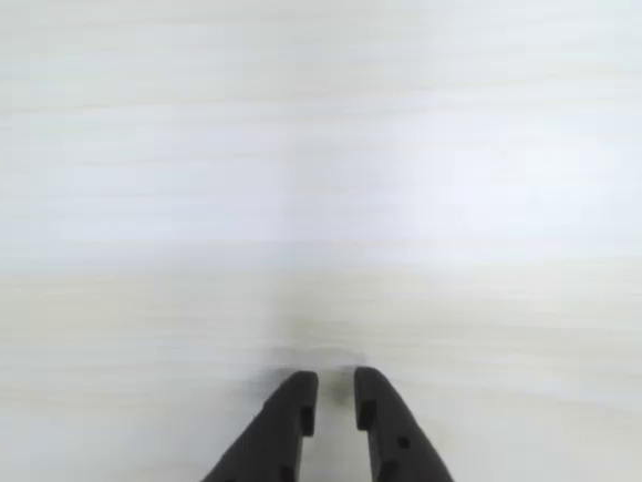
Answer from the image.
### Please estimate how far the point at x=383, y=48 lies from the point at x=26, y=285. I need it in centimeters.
approximately 14.8 cm

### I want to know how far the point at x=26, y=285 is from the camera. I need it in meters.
approximately 0.128 m

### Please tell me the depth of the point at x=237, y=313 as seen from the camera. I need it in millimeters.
approximately 129 mm

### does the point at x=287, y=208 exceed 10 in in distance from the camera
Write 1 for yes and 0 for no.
0

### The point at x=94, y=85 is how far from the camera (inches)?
approximately 5.2 in

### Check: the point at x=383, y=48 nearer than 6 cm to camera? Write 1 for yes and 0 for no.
0

